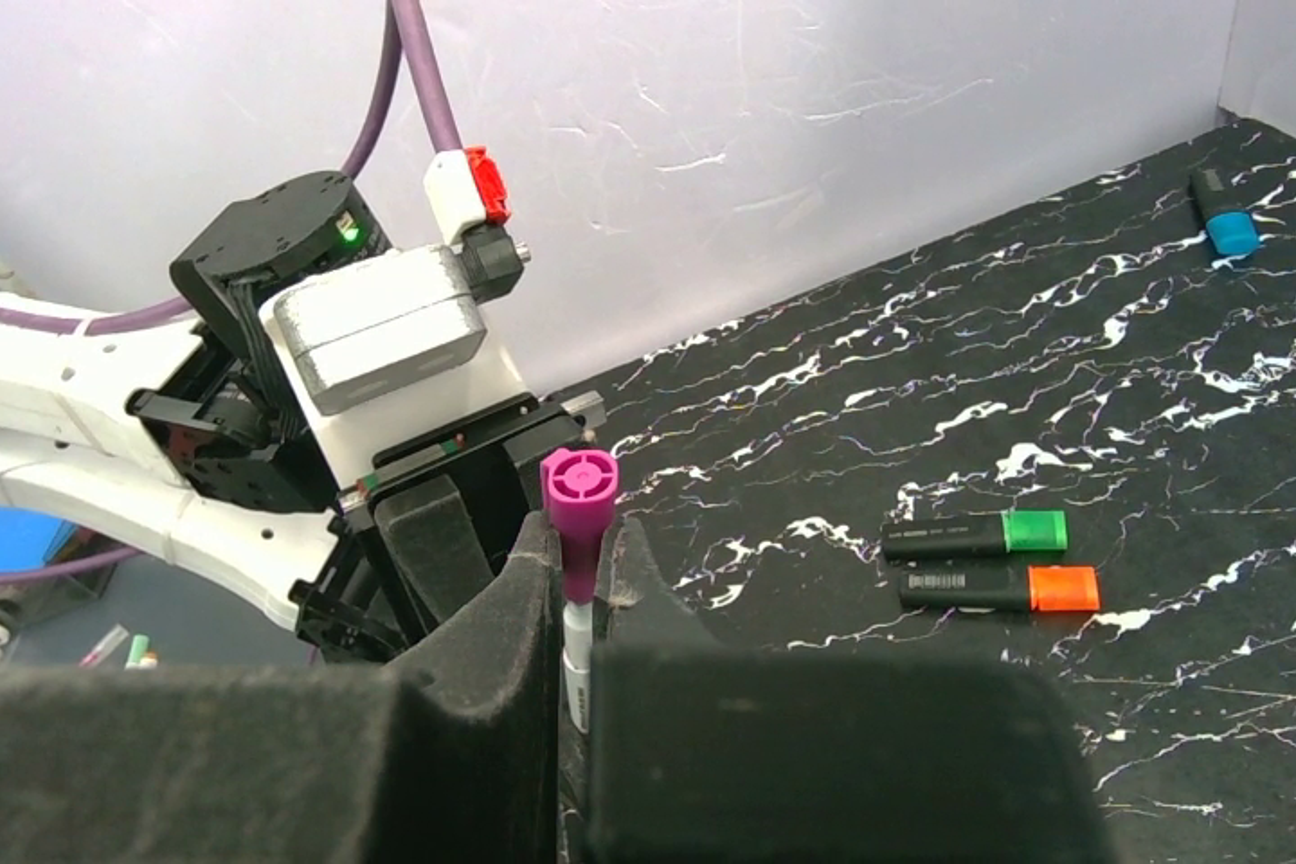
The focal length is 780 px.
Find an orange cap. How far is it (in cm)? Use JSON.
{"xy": [1061, 585], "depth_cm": 44.2}
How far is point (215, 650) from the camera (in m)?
0.654
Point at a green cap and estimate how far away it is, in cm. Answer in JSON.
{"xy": [1030, 526], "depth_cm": 47.2}
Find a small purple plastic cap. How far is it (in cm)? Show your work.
Pixel: (580, 472)
Edge pixels: (579, 450), (579, 602)
Span in the image = 602 − 450 = 152 px
Real span ≈ 2.5 cm
Distance = focal length × real span / span in the image = 780 × 2.5 / 152 = 12.8 cm
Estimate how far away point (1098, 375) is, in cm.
54.6
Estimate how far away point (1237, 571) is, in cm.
42.9
